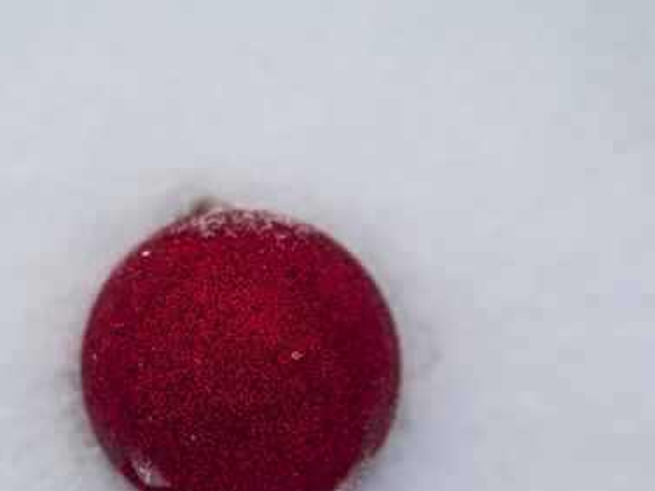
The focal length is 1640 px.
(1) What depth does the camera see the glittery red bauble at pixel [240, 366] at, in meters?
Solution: 0.301 m.
